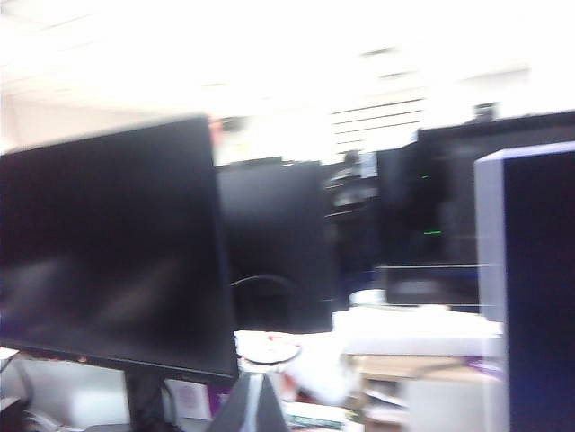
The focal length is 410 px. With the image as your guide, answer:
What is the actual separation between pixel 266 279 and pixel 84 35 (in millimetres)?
3895

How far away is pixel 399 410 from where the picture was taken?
0.709 metres

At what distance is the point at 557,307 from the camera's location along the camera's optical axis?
14.41 inches

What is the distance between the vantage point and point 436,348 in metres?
0.754

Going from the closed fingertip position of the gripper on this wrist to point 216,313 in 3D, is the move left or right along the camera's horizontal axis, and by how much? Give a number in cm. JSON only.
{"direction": "left", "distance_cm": 8.7}

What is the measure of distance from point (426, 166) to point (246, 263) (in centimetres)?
38.6

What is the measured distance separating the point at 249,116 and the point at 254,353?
15.177 ft

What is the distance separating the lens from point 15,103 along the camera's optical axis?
14.145 feet

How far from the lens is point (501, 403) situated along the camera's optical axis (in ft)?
1.288

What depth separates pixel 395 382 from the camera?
2.345 feet

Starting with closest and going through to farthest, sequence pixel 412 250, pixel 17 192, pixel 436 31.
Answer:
pixel 17 192, pixel 412 250, pixel 436 31

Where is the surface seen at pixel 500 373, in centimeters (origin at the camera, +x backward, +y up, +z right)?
(-38.9, -14.8, 19.5)

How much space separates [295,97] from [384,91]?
1067 mm

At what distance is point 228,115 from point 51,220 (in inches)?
188.73

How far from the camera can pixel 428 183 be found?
0.749 m

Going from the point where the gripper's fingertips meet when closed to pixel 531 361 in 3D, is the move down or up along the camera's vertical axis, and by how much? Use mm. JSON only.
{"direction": "down", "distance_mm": 95}

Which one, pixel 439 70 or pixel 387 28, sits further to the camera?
pixel 439 70

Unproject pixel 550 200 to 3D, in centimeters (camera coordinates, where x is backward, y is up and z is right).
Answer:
(-35.1, 1.4, 21.8)

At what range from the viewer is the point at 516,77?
421.5cm

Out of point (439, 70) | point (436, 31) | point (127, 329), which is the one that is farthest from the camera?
point (439, 70)

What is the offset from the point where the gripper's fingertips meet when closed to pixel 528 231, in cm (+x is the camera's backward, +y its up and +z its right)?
(-26.4, 2.5, 21.4)

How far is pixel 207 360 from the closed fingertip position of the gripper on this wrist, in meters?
0.452

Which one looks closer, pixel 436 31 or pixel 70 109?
pixel 436 31

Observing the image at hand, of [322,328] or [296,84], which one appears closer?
[322,328]

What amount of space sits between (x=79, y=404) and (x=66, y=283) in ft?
1.027

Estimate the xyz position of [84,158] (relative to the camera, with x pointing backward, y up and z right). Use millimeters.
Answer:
(-574, 81, -295)

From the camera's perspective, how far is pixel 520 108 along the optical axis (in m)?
4.244
